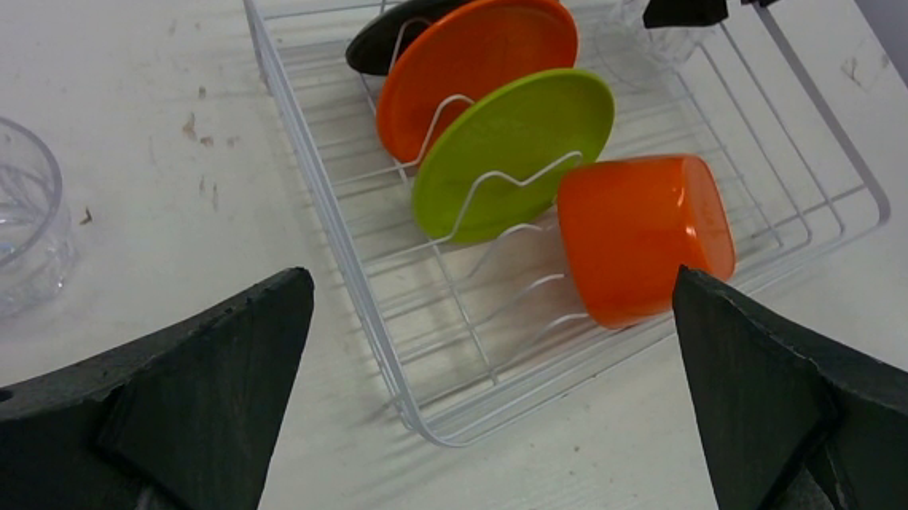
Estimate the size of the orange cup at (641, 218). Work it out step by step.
Actual span: about 9.4 cm
Edges: (627, 160), (665, 311)
Span in pixels = sqrt((665 - 627)^2 + (311 - 160)^2) = 156 px
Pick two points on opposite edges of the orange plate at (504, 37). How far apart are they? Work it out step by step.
Actual span: about 13.8 cm
Edges: (376, 120), (563, 7)
Span in pixels = sqrt((563 - 376)^2 + (120 - 7)^2) = 218 px
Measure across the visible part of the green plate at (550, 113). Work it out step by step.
Actual span: about 14.6 cm
Edges: (430, 235), (592, 73)
Span in pixels = sqrt((592 - 430)^2 + (235 - 73)^2) = 229 px
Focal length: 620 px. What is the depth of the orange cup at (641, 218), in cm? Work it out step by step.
Distance = focal length * actual span / span in pixels = 620 * 9.4 / 156 = 37.4 cm
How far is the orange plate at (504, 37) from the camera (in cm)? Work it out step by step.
Distance = focal length * actual span / span in pixels = 620 * 13.8 / 218 = 39.2 cm
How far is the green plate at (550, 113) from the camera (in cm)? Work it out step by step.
Distance = focal length * actual span / span in pixels = 620 * 14.6 / 229 = 39.5 cm
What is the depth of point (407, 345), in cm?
40.4
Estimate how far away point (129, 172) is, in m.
0.38
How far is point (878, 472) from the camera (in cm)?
6.2
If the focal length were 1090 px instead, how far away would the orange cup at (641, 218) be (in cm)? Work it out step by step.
Distance = focal length * actual span / span in pixels = 1090 * 9.4 / 156 = 65.7 cm
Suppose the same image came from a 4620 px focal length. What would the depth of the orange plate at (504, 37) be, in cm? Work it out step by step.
Distance = focal length * actual span / span in pixels = 4620 * 13.8 / 218 = 292.5 cm
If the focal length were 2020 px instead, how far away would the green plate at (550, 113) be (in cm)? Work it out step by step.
Distance = focal length * actual span / span in pixels = 2020 * 14.6 / 229 = 128.8 cm
